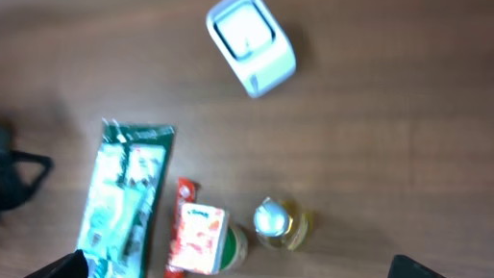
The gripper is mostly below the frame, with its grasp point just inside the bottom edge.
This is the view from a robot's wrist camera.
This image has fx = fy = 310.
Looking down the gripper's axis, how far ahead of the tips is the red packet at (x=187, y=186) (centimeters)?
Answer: Approx. 35.1 cm.
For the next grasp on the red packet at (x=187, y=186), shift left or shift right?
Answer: Left, judging by the image.
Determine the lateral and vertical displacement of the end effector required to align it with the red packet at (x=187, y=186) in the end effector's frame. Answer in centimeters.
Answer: It's 7.9 cm to the left and 17.5 cm down in the gripper's frame.
